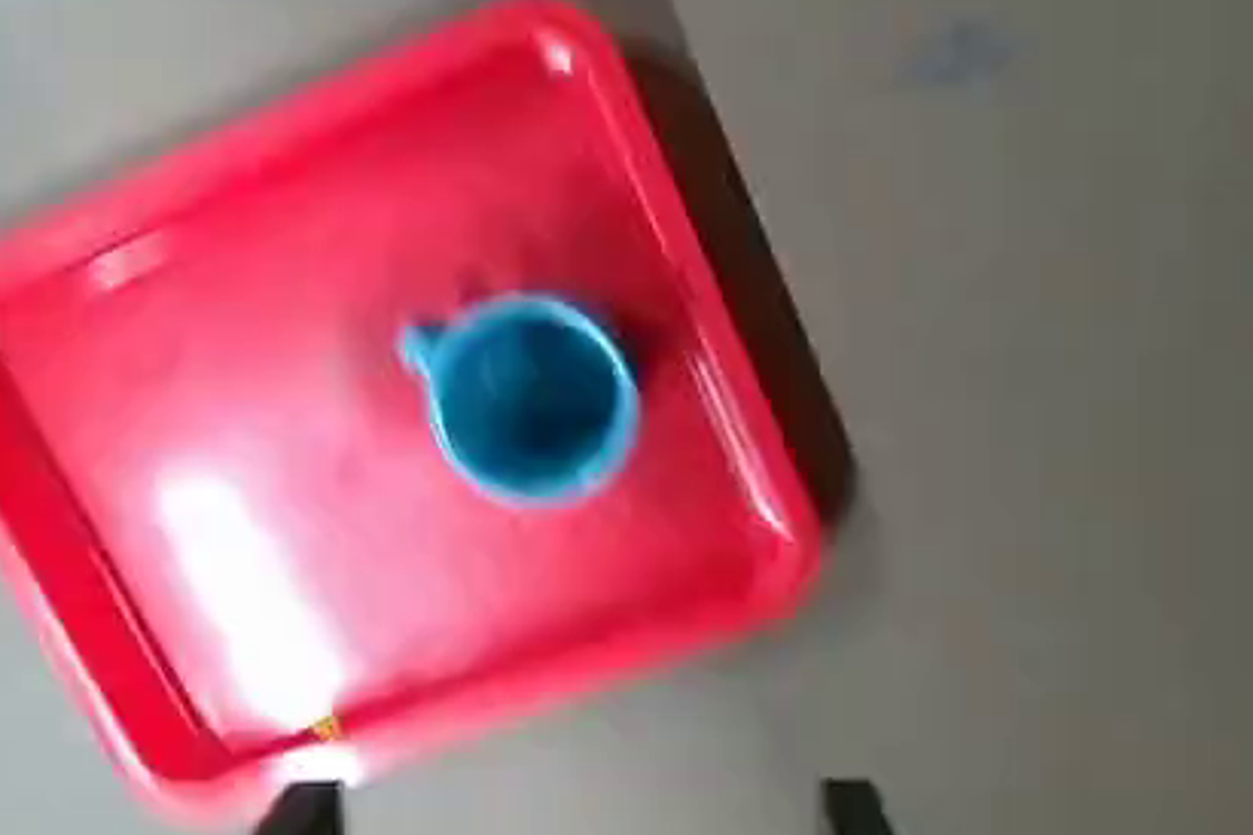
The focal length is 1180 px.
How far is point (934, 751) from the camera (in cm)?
52.7
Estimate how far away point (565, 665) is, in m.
0.500
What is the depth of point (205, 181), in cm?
45.1
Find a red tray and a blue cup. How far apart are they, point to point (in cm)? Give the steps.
Red tray: at (166, 400), depth ≈ 51.1 cm
Blue cup: at (531, 385), depth ≈ 48.9 cm
Difference in the image plane ≈ 16.1 cm
Depth difference = 51.1 - 48.9 = 2.2 cm
Distance = √(difference in the image plane² + depth difference²) = √(16.1² + 2.2²) = 16.2 cm
